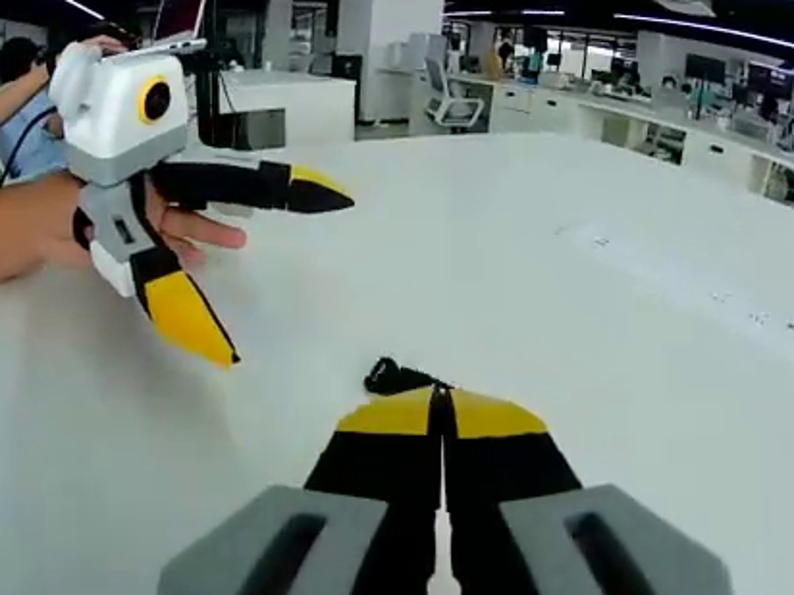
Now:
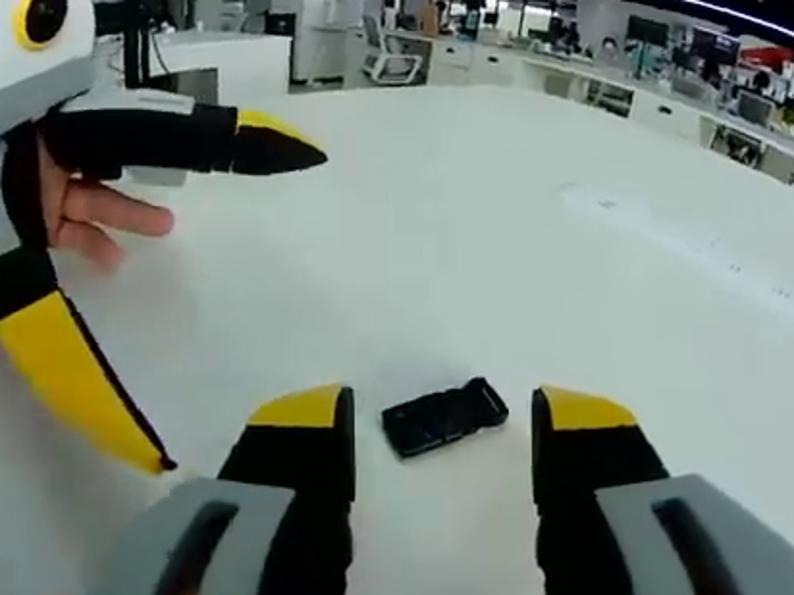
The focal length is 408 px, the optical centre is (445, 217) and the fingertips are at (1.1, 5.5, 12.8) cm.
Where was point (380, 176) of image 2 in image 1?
[409, 216]
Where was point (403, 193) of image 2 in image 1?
[424, 230]
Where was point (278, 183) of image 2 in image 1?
[323, 219]
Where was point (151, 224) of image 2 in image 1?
[228, 240]
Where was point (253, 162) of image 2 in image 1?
[302, 204]
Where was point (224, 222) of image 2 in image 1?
[283, 242]
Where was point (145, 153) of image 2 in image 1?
[224, 194]
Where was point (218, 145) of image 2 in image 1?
[277, 191]
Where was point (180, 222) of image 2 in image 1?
[250, 239]
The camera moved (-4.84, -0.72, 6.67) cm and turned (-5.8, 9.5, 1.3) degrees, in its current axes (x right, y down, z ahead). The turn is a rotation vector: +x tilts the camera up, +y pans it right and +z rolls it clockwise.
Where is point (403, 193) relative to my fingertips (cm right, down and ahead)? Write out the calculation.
In image 1: (424, 230)
Lens distortion: small
With the camera's turn undone = (424, 230) rotated by (5.8, -9.5, -1.3) degrees = (355, 190)
Shift in x = 355 - 403 = -48 px
Pixels from centre = 355 - 445 = -90 px
Depth = (focal length × move right - pixels from centre × move ahead) / shift = (408 × (-4.84) - (-90) × 6.67) / (-48) = (-1974.72 - (-600.3)) / (-48) = -1374.42 / (-48) = 28.6 cm
Right of the camera = (x - centre x) × depth / focal length = (403 - 445) × 28.6 / 408 = -2.9 cm
Down from the camera = (y - centre y) × depth / focal length = (193 - 217) × 28.6 / 408 = -1.7 cm
Offset = (right, down, depth) - fingertips = (-2.9, -1.7, 28.6) - (1.1, 5.5, 12.8) = (-4.0, -7.2, 15.8) cm
Between the fingers? no
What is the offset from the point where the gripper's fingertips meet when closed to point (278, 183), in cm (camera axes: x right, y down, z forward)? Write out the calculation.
In image 1: (323, 219)
Lens distortion: too large to triangulate
Depth by eye ≈ 28.0 cm
Right of the camera ≈ -12.2 cm
Down from the camera ≈ -2.4 cm
Offset = (right, down, depth) - fingertips = (-12.2, -2.4, 28.0) - (1.1, 5.5, 12.8) = (-13.3, -7.9, 15.2) cm
Between the fingers? no
